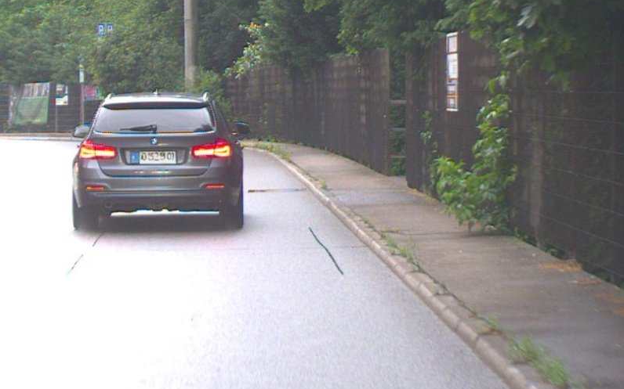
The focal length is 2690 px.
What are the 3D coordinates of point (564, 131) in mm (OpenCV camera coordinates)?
(2064, -509, 21986)

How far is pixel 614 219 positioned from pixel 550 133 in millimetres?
3881

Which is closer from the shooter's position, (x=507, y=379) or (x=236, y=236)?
(x=507, y=379)

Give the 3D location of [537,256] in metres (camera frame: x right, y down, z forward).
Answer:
(1.77, 0.49, 21.20)

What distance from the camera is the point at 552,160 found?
22711 mm

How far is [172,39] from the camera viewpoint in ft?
262

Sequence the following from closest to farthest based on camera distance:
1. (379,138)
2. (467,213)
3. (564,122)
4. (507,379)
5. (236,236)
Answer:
(507,379)
(564,122)
(236,236)
(467,213)
(379,138)

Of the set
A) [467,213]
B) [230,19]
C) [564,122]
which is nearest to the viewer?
[564,122]

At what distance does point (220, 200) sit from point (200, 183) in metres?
0.39

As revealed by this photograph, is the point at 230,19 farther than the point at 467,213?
Yes

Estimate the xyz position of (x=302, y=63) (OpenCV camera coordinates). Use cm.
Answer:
(-23, -320, 6618)

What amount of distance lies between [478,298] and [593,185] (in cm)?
313

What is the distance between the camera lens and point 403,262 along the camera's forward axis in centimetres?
2253

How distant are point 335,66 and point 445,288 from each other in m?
41.6

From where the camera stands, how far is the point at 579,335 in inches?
581

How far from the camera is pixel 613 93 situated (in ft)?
62.4

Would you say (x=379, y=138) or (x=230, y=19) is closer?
(x=379, y=138)

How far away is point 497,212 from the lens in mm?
24447

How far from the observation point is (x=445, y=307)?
18221mm

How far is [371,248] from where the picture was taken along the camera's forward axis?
24.2 metres

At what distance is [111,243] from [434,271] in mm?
5645

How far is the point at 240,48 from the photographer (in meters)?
75.8

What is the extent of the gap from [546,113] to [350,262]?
2.11m
